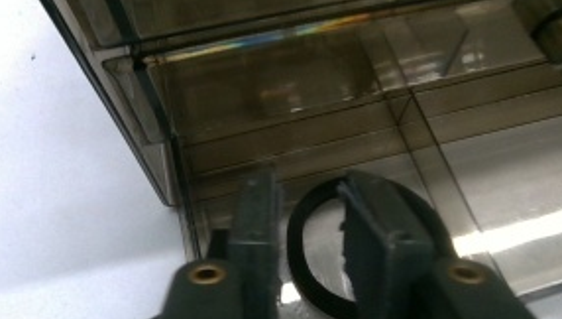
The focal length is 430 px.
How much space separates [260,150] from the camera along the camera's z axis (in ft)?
0.483

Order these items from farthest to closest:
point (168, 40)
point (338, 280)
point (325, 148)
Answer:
1. point (325, 148)
2. point (338, 280)
3. point (168, 40)

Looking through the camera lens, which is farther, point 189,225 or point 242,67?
point 189,225

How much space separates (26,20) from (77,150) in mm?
71

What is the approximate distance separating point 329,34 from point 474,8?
0.033 metres

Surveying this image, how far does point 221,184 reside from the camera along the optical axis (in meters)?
0.141

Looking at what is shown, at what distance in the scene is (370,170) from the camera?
14.6 cm

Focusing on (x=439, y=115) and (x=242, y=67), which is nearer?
(x=242, y=67)

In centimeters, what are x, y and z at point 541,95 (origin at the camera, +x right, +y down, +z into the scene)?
(9.5, -2.3, 15.9)

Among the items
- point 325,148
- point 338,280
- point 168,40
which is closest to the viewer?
point 168,40

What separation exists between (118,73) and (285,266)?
0.250ft

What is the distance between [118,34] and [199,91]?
0.022 meters

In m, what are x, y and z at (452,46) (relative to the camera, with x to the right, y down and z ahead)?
(0.040, -0.027, 0.103)

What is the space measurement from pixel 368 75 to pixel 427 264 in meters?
0.051

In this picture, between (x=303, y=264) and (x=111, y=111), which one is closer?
(x=111, y=111)

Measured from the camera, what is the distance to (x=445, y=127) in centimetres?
15.3

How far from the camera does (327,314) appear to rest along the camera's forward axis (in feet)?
0.404

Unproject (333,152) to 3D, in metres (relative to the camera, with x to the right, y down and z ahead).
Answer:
(0.018, -0.002, 0.148)

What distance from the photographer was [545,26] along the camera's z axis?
0.344 feet

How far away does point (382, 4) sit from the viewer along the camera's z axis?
0.086 m

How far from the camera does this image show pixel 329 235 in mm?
135

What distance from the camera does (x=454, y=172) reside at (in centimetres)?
14.6

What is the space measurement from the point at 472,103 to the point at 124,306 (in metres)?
0.136
